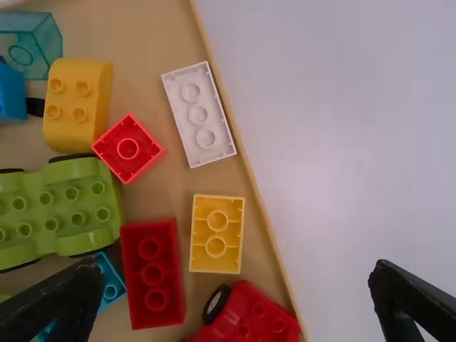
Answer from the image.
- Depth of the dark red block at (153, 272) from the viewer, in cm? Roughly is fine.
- 17 cm
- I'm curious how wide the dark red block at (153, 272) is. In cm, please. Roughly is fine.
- 3 cm
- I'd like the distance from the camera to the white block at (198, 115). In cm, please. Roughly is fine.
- 18 cm
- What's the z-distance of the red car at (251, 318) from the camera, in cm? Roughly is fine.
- 17 cm
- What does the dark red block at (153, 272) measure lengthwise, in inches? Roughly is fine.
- 3 in
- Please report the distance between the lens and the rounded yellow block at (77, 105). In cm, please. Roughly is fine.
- 17 cm
